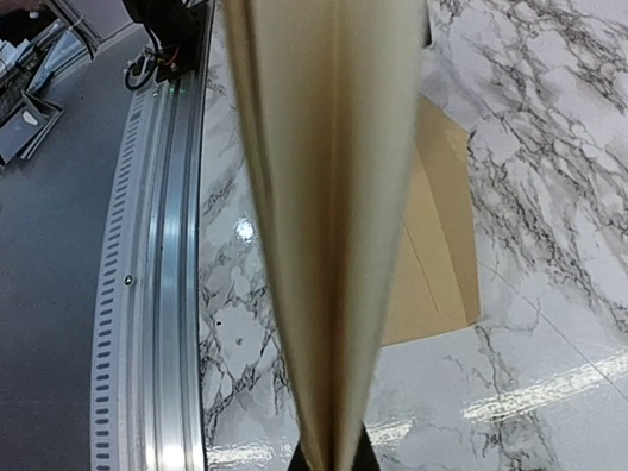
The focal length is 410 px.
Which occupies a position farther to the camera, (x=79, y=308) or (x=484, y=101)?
(x=79, y=308)

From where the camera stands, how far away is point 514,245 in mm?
253

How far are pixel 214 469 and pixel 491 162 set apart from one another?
0.302 metres

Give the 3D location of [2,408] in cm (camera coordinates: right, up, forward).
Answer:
(-36.7, -20.5, 35.9)

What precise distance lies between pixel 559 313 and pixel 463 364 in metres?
0.070

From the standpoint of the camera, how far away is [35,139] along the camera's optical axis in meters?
0.613

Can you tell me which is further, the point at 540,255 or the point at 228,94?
the point at 228,94

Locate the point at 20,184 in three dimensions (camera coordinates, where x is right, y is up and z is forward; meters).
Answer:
(-0.496, 0.084, 0.570)

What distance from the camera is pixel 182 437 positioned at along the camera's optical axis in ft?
0.896

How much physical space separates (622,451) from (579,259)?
4.98 inches

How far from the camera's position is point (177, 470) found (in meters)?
0.262

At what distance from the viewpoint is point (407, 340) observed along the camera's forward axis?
251mm

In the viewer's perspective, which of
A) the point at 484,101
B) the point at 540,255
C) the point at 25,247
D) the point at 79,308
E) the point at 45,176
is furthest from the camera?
the point at 45,176

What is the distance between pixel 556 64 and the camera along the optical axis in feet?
1.005

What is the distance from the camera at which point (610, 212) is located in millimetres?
235

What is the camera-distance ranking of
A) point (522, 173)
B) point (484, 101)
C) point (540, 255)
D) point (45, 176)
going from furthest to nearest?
point (45, 176) → point (484, 101) → point (522, 173) → point (540, 255)

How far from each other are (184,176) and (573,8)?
1.485ft

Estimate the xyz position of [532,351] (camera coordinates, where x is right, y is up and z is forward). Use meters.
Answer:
(0.133, -0.071, 0.219)

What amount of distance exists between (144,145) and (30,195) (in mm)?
253

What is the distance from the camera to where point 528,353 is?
21.9 cm

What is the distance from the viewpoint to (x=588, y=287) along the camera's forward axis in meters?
0.221

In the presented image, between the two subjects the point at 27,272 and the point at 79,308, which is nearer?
the point at 79,308

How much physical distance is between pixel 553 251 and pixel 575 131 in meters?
0.109
